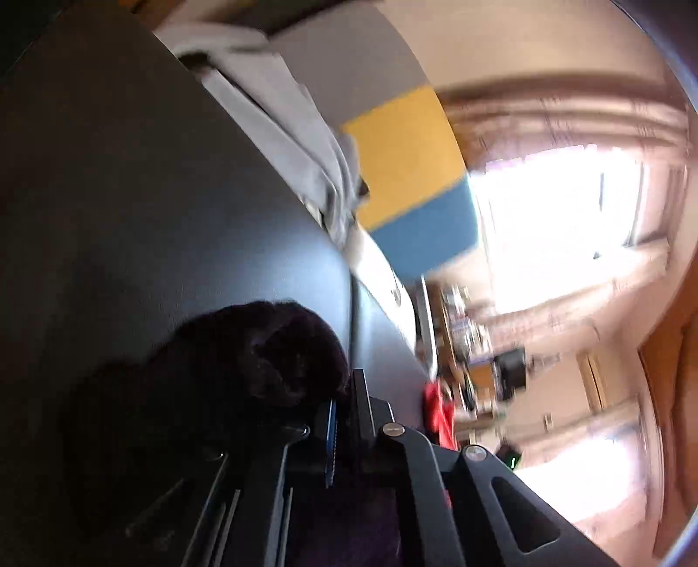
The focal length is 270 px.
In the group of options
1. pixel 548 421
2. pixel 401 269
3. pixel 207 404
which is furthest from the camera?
pixel 548 421

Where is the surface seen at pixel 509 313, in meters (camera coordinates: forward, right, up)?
(1.645, 1.174, -0.071)

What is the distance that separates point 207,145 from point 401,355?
448 mm

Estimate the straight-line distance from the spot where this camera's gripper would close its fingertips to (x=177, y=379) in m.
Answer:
0.089

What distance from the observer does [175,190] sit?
0.156m

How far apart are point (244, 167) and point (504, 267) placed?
164.2 cm

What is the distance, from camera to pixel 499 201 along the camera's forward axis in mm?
1111

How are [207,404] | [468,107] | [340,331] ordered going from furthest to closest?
[468,107]
[340,331]
[207,404]

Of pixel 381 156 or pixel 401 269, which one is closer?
pixel 381 156

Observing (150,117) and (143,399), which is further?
(150,117)

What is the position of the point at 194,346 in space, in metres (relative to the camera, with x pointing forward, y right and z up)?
(0.136, -0.084, -0.025)

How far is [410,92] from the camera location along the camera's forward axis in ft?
1.998

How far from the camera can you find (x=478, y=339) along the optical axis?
5.052 feet

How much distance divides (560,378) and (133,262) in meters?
3.548

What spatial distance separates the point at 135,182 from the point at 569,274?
2183 millimetres

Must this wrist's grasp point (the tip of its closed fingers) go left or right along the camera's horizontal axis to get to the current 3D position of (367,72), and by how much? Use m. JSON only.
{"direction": "right", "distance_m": 0.069}

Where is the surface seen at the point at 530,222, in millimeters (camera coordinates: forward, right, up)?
(1164, 1021, 441)

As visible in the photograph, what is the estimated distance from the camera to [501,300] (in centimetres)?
168.7

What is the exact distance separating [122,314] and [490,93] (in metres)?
1.134

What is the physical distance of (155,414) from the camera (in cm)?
10.3

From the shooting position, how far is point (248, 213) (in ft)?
0.735

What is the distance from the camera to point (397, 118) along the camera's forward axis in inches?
26.49

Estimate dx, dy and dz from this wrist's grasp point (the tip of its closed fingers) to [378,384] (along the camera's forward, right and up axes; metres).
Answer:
(0.228, 0.050, -0.078)

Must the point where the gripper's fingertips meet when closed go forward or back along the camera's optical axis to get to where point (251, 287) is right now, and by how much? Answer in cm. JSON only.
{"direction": "forward", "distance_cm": 7.4}

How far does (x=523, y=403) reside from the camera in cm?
249.0

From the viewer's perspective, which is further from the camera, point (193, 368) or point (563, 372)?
point (563, 372)

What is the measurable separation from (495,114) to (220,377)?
1.120m
